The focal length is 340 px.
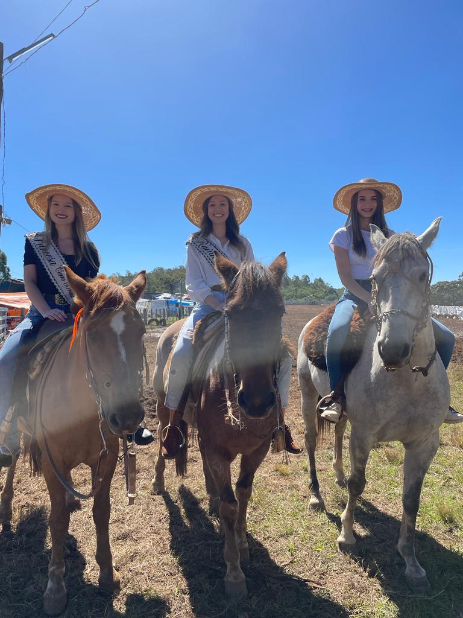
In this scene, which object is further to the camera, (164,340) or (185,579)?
(164,340)

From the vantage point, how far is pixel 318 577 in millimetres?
3068

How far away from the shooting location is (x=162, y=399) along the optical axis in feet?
15.3

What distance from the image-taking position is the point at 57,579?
2.79m

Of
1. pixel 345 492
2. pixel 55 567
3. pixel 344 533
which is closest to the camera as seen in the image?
pixel 55 567

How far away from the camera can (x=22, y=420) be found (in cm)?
335

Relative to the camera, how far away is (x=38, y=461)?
11.0 feet

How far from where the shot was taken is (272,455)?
18.0 ft

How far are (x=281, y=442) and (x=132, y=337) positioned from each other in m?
1.75

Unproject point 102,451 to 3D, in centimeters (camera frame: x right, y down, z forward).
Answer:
(-103, 113, 270)

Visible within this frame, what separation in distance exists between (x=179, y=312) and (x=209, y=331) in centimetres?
3342

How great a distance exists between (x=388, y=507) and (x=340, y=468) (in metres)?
0.73

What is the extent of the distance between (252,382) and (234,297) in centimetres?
63

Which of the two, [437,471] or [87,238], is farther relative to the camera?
[437,471]

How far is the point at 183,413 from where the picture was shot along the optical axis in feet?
12.0

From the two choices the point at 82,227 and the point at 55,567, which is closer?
the point at 55,567

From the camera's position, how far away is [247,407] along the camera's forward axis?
2.34 metres

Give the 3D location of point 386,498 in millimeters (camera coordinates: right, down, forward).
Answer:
(1961, 2388, 4270)

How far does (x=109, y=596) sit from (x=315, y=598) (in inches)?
68.7

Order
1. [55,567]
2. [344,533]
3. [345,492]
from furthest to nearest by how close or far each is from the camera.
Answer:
[345,492] > [344,533] > [55,567]

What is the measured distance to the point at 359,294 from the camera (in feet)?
12.3

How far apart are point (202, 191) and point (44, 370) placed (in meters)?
2.71

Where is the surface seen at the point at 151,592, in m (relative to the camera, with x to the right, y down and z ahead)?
(-0.69, 2.46, 2.94)
